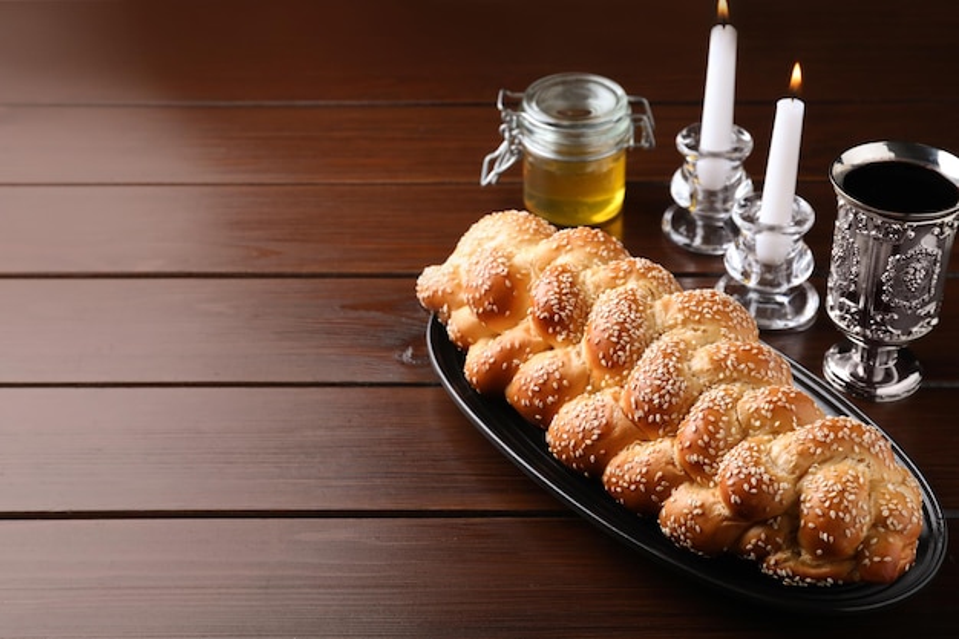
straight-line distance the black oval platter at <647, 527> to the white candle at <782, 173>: 0.25 metres
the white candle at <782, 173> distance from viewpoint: 1.22 metres
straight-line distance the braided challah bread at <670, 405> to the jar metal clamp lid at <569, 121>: 0.30 metres
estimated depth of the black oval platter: 1.11 metres
